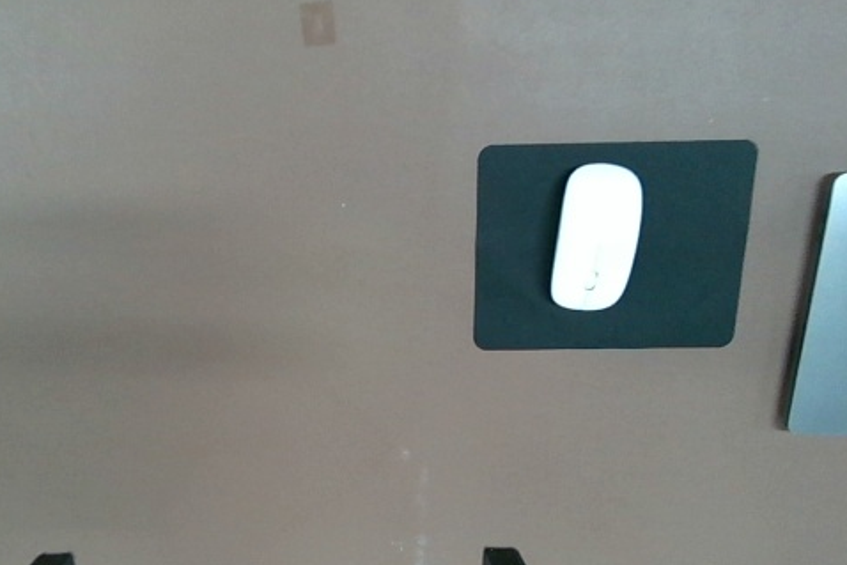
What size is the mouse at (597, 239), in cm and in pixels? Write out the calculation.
Real size ≈ 11.2 cm
Endpoints: (587, 310), (609, 163)
Apparent size = √((609 - 587)² + (310 - 163)²) = 149 px
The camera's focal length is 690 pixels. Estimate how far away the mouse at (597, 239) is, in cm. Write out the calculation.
Depth = focal length × real size / apparent size = 690 × 11.2 / 149 = 51.9 cm
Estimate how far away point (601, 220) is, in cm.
51.2
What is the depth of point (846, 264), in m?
0.520
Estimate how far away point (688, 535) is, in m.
0.596
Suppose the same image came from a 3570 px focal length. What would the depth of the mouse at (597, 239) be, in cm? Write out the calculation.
Depth = focal length × real size / apparent size = 3570 × 11.2 / 149 = 268.3 cm
